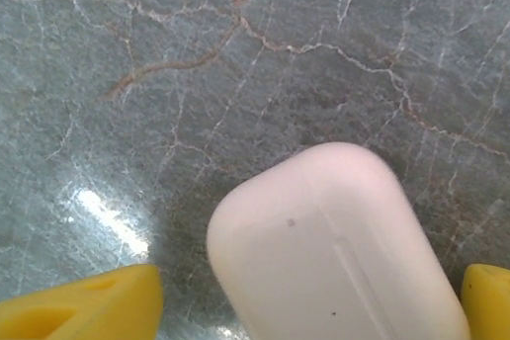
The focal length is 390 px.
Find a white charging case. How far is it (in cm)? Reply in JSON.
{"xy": [332, 279], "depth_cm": 7.6}
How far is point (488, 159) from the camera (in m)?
0.09
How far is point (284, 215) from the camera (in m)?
0.08
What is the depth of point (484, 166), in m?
0.09
